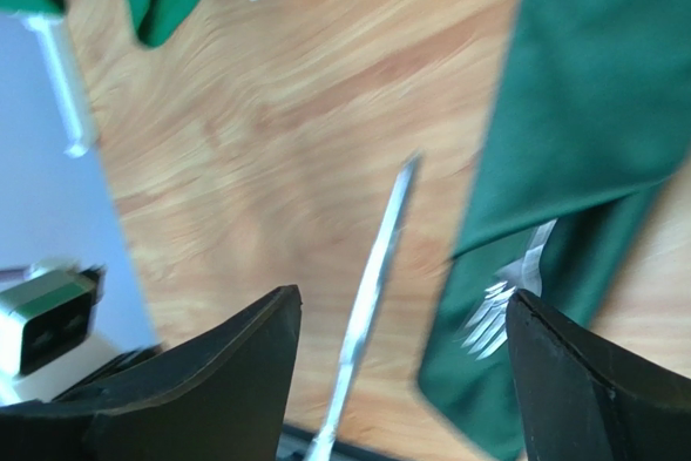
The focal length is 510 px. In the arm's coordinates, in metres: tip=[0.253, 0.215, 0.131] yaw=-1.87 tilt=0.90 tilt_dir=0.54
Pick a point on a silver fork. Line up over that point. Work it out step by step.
Silver fork: at (517, 275)
Where the gripper would land: (564, 223)
Error right in the image ≈ -0.024 m
Error up in the image ≈ -0.034 m
Image right, in the arm's axes = (cos(yaw), sin(yaw)) = (cos(-1.87), sin(-1.87)) = (-0.295, -0.956)
Image up, in the arm's axes = (-sin(yaw), cos(yaw)) = (0.956, -0.295)
Move = error right * image right + error up * image up = -0.024 * (-0.295, -0.956) + (-0.034) * (0.956, -0.295) = (-0.025, 0.033) m
Target = tip + move = (0.253, 0.215) + (-0.025, 0.033) = (0.228, 0.248) m
Length of the move = sqrt((-0.025)^2 + 0.033^2) = 0.041 m
Already lined up (within 0.02 m)? 0.041 >= 0.02, so no
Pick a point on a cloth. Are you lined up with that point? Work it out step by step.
Cloth: at (631, 28)
Where the gripper would land: (564, 223)
Error right in the image ≈ 0.022 m
Error up in the image ≈ 0.077 m
Image right, in the arm's axes = (cos(yaw), sin(yaw)) = (cos(-1.87), sin(-1.87)) = (-0.295, -0.956)
Image up, in the arm's axes = (-sin(yaw), cos(yaw)) = (0.956, -0.295)
Move = error right * image right + error up * image up = 0.022 * (-0.295, -0.956) + 0.077 * (0.956, -0.295) = (0.067, -0.044) m
Target = tip + move = (0.253, 0.215) + (0.067, -0.044) = (0.320, 0.171) m
Length of the move = sqrt(0.067^2 + (-0.044)^2) = 0.080 m
Lined up (within 0.02 m)? 0.080 >= 0.02, so no
